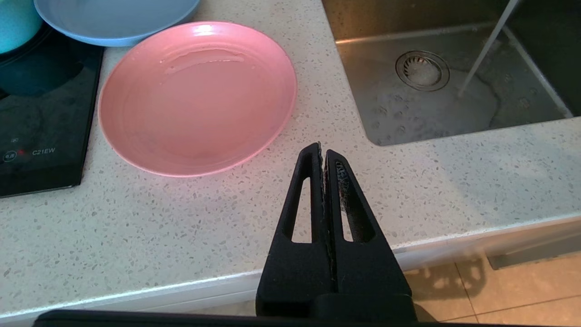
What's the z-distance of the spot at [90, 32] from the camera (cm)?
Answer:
~36.2 centimeters.
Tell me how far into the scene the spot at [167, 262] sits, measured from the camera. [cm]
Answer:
~25.3 centimeters.
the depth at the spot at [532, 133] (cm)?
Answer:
~29.5 centimeters.
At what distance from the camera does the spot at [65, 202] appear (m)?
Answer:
~0.278 meters.
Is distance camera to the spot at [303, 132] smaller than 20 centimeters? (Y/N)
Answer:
N.
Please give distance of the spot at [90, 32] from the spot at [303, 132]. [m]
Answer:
~0.298 meters.
